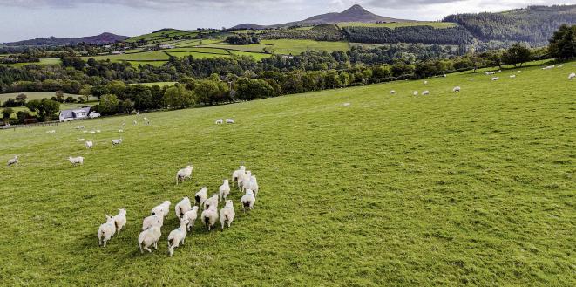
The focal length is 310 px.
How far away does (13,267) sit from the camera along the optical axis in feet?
39.6

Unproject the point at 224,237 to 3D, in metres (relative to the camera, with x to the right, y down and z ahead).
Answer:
(-2.72, 4.02, 13.15)

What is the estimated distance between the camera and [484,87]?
43.8 m

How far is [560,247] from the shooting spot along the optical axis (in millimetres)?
11023

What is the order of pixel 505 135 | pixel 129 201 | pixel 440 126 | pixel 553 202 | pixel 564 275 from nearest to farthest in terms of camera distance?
pixel 564 275, pixel 553 202, pixel 129 201, pixel 505 135, pixel 440 126

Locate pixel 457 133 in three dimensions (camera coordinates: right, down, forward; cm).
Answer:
(1328, -82, 2406)

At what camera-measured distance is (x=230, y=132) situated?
34125mm

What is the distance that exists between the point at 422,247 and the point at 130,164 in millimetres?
22136

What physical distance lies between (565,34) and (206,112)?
82373 millimetres

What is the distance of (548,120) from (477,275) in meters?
20.0

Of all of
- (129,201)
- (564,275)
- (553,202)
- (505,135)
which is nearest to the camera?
(564,275)

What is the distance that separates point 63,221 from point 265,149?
47.5 feet

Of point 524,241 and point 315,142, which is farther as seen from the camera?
point 315,142

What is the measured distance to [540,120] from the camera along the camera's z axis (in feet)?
77.8

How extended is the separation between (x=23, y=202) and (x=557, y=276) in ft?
85.2

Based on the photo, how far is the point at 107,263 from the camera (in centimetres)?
1192

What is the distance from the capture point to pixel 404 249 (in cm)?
1159

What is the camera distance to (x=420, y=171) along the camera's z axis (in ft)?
59.6

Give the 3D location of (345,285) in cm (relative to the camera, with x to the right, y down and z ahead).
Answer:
(191, 471, 1022)

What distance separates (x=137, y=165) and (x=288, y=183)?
1334cm

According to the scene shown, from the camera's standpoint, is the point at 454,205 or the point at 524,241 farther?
the point at 454,205

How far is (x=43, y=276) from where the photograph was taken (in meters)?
11.5
